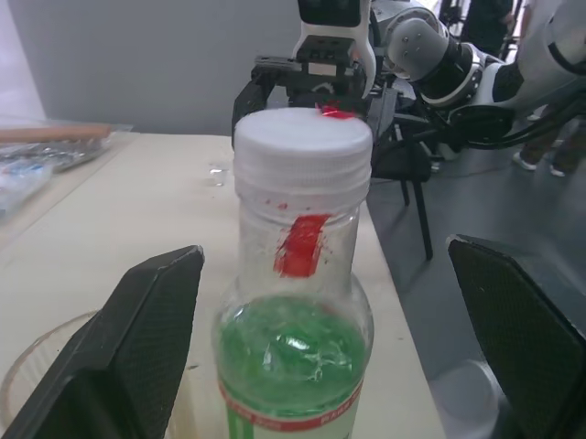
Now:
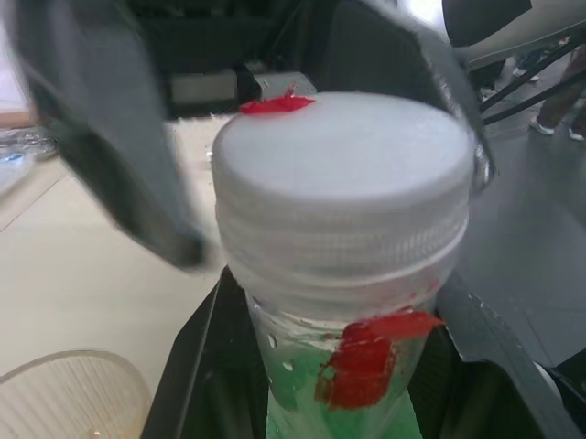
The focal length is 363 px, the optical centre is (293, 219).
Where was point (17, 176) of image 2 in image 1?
[38, 184]
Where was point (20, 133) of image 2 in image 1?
[40, 146]
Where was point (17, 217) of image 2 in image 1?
[37, 219]
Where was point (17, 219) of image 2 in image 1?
[37, 221]
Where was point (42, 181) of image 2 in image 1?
[59, 190]
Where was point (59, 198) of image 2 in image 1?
[74, 205]
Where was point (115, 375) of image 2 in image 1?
hidden
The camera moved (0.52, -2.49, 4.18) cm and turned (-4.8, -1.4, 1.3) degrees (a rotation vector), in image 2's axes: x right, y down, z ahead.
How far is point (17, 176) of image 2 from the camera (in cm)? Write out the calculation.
Same point in image 1: (38, 184)
Lens distortion: small
Corrected for the turn = (38, 184) rotated by (4.8, 1.4, -1.3) degrees = (47, 160)
Shift in x = 47 - 17 = 30 px
Pixels from centre = 47 - 293 = -246 px
Depth = (focal length * move right - pixels from centre * move ahead) / shift = (363 * 0.52 - (-246) * 4.18) / 30 = (188.76 - (-1028.28)) / 30 = 1217.04 / 30 = 40.6 cm
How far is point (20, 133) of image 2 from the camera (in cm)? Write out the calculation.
Same point in image 1: (40, 146)
Lens distortion: small
Corrected for the turn = (40, 146) rotated by (4.8, 1.4, -1.3) degrees = (46, 121)
Shift in x = 46 - 20 = 26 px
Pixels from centre = 46 - 293 = -247 px
Depth = (focal length * move right - pixels from centre * move ahead) / shift = (363 * 0.52 - (-247) * 4.18) / 26 = (188.76 - (-1032.46)) / 26 = 1221.22 / 26 = 47.0 cm
